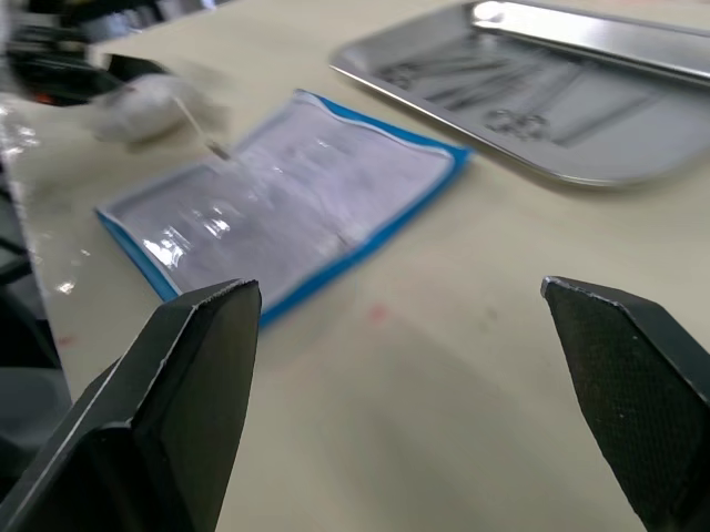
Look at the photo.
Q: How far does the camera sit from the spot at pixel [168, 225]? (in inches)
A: The camera is 11.4 in from the spot at pixel [168, 225].
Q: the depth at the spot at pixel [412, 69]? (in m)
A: Roughly 0.395 m.
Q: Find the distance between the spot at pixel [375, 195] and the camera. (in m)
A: Approximately 0.272 m.
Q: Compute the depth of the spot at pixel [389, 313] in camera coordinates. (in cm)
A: Maybe 21.1 cm.
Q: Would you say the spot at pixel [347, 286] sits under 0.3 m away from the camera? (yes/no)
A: yes
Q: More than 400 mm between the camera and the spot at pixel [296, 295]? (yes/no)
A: no
